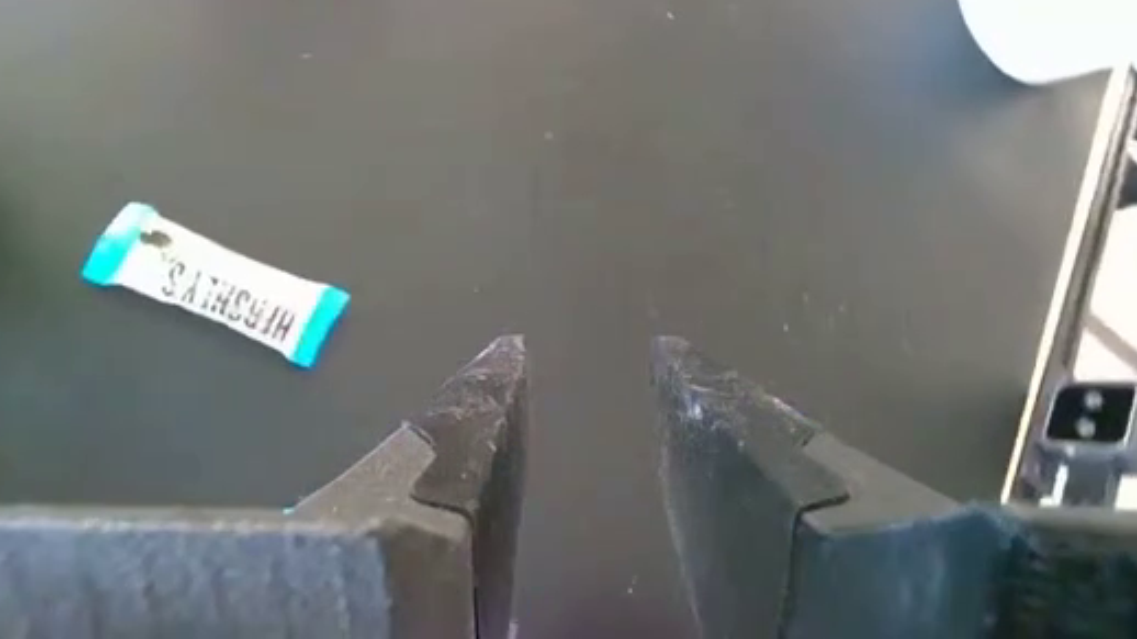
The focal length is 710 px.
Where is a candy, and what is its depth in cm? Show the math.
Location: (154, 258)
Edges: (102, 236), (325, 333)
Apparent size = sqrt((325 - 102)^2 + (333 - 236)^2) = 243 px
Actual size: about 9.4 cm
Distance = focal length * actual size / apparent size = 710 * 9.4 / 243 = 27.5 cm
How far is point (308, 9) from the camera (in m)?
0.333
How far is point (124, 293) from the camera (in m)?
0.279
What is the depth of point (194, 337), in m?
0.284
